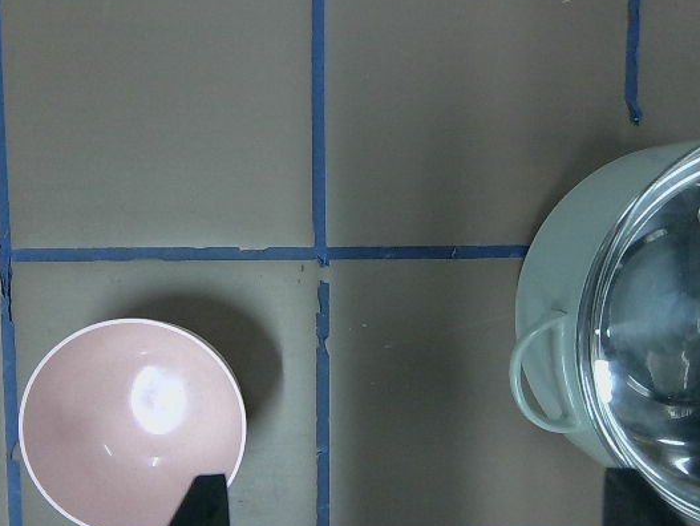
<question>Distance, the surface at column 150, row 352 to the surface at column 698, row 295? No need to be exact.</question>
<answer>Around 41 centimeters</answer>
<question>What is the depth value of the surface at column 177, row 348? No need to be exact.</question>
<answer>Around 47 centimeters</answer>
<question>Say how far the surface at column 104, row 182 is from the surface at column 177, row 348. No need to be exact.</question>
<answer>Around 14 centimeters</answer>
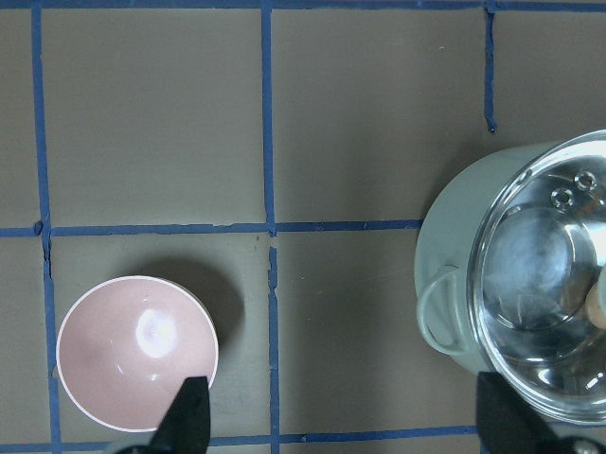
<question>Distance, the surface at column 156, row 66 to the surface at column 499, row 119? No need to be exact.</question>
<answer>Around 38 centimeters</answer>
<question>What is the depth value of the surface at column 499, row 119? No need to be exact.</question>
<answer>Around 49 centimeters</answer>
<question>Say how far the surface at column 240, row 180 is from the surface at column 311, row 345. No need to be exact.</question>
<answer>Around 20 centimeters</answer>
